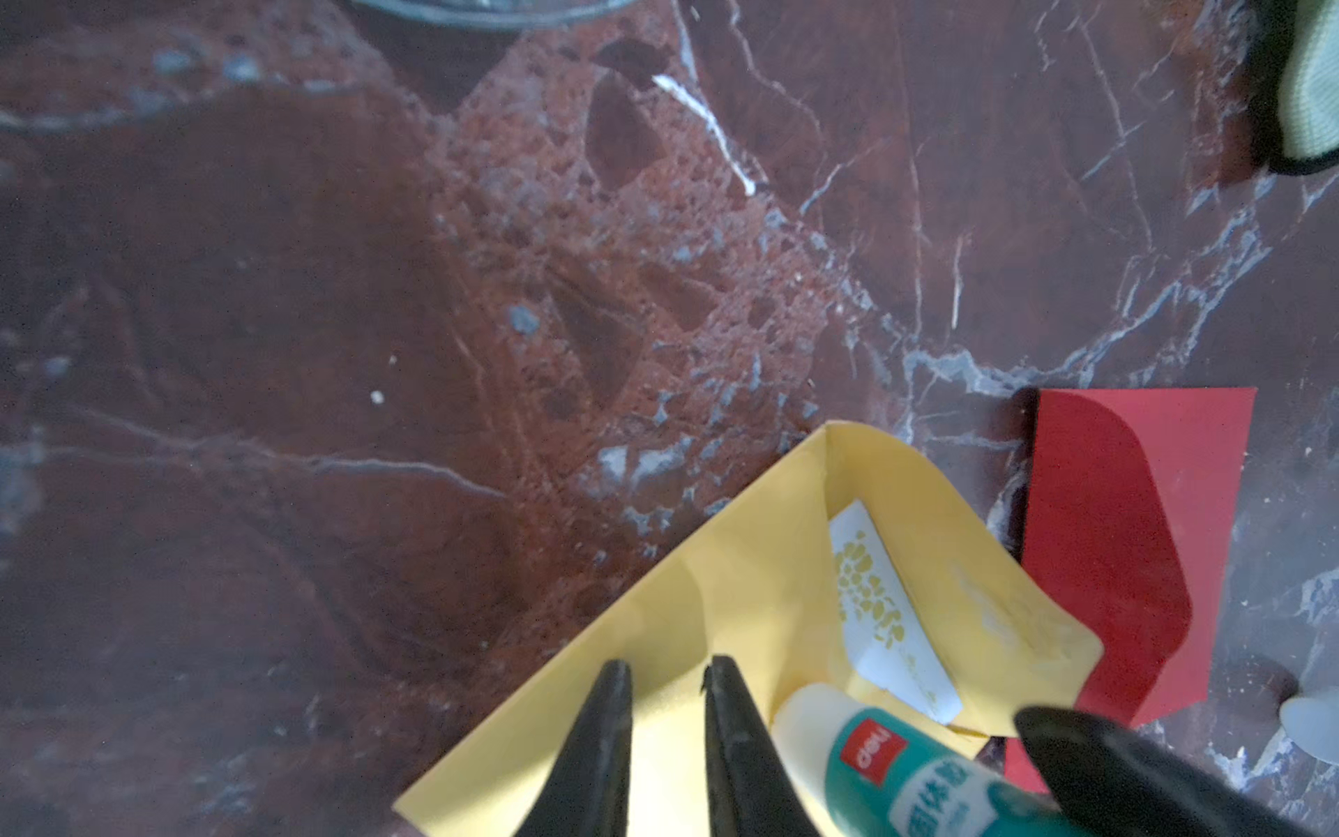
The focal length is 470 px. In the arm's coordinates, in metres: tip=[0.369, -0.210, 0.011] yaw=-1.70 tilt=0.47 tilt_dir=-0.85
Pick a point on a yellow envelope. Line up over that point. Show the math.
Yellow envelope: at (761, 601)
Going straight down, the gripper lands at: (660, 669)
Error right in the picture ≈ 0.024 m
Error up in the picture ≈ 0.010 m
Picture right, in the arm's axes = (cos(yaw), sin(yaw)) = (cos(-1.70), sin(-1.70)) = (-0.129, -0.992)
Picture up, in the arm's axes = (-sin(yaw), cos(yaw)) = (0.992, -0.129)
Move = error right * picture right + error up * picture up = 0.024 * (-0.129, -0.992) + 0.010 * (0.992, -0.129) = (0.007, -0.025) m
New position = tip + move = (0.369, -0.210) + (0.007, -0.025) = (0.376, -0.235) m
Length of the move = sqrt(0.007^2 + (-0.025)^2) = 0.026 m
Already lined up (within 0.02 m)? 0.026 >= 0.02, so no
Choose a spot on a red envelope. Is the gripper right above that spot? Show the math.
Red envelope: at (1131, 535)
Going straight down, the gripper lands at: (660, 669)
Error right in the picture ≈ 0.122 m
Error up in the picture ≈ 0.018 m
Picture right, in the arm's axes = (cos(yaw), sin(yaw)) = (cos(-1.70), sin(-1.70)) = (-0.129, -0.992)
Picture up, in the arm's axes = (-sin(yaw), cos(yaw)) = (0.992, -0.129)
Move = error right * picture right + error up * picture up = 0.122 * (-0.129, -0.992) + 0.018 * (0.992, -0.129) = (0.002, -0.123) m
New position = tip + move = (0.369, -0.210) + (0.002, -0.123) = (0.371, -0.333) m
Length of the move = sqrt(0.002^2 + (-0.123)^2) = 0.123 m
Lined up (within 0.02 m)? 0.123 >= 0.02, so no
